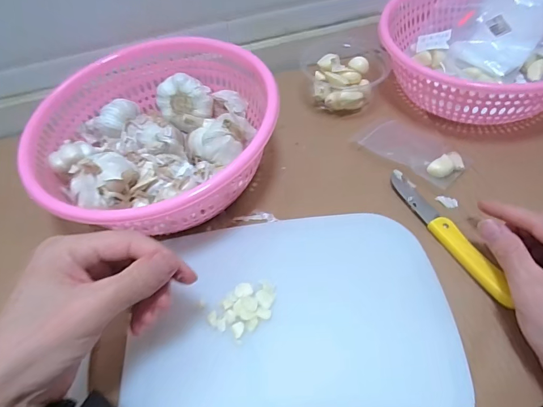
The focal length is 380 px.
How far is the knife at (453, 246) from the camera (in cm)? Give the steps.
Edges: (390, 177), (513, 302)
True size across the view ≈ 16.9 cm
Size in the image = √((513 - 390)² + (302 - 177)²) = 175 px
Distance = focal length × true size / size in the image = 380 × 16.9 / 175 = 36.7 cm
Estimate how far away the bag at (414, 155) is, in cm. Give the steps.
Edges: (366, 127), (459, 175)
True size across the view ≈ 12.1 cm
Size in the image = √((459 - 366)² + (175 - 127)²) = 105 px
Distance = focal length × true size / size in the image = 380 × 12.1 / 105 = 43.8 cm
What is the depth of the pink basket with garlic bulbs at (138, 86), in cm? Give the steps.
Edges: (20, 136), (271, 136)
True size across the view ≈ 26.9 cm
Size in the image = 271 - 20 = 251 px
Distance = focal length × true size / size in the image = 380 × 26.9 / 251 = 40.7 cm
